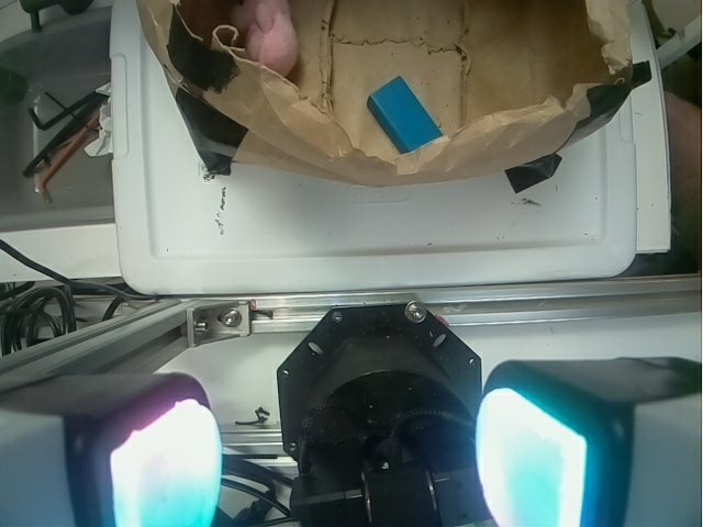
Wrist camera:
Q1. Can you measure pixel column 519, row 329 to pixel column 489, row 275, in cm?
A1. 5.4 cm

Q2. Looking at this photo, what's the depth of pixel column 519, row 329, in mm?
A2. 286 mm

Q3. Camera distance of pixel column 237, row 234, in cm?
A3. 28.7 cm

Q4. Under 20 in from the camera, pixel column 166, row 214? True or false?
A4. true

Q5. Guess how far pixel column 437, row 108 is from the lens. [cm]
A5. 27.6 cm

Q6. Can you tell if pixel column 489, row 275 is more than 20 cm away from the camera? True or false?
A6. true

